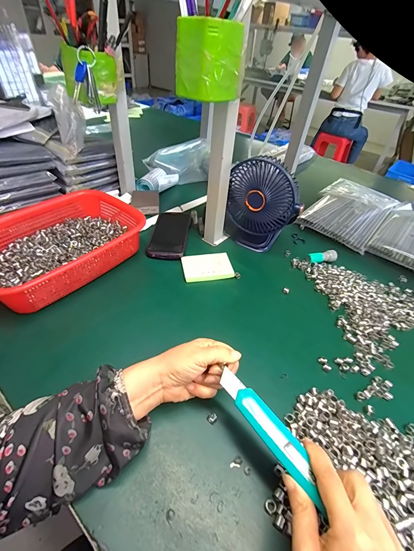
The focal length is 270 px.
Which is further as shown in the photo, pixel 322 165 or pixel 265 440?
pixel 322 165

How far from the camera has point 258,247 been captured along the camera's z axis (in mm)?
598

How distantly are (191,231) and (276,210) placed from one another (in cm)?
19.4

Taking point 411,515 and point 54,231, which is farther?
point 54,231

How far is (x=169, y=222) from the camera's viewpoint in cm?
64.0

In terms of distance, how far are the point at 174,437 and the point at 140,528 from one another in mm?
81

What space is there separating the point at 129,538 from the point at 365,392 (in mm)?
322

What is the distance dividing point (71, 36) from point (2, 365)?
55.4cm

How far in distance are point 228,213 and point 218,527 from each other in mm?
489

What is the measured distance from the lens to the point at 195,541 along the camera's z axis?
0.247 metres

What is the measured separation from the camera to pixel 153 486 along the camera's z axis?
27.5cm

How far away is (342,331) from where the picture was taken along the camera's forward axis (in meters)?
0.444

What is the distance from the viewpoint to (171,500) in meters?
0.267

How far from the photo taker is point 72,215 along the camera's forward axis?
0.579 meters

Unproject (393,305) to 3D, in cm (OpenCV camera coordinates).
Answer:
(34.6, 5.5, 49.3)

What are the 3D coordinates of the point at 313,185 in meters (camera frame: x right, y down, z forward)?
(0.458, -0.387, 1.144)

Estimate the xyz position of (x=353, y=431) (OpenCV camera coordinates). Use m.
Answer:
(0.173, 0.185, 0.315)

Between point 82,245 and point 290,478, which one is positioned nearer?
point 290,478

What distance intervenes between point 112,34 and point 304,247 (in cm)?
57.0

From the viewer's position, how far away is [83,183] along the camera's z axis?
25.45 inches

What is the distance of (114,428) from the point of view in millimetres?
255

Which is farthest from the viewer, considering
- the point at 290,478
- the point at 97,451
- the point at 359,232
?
the point at 359,232

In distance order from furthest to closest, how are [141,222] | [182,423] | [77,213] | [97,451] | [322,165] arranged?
1. [322,165]
2. [77,213]
3. [141,222]
4. [182,423]
5. [97,451]
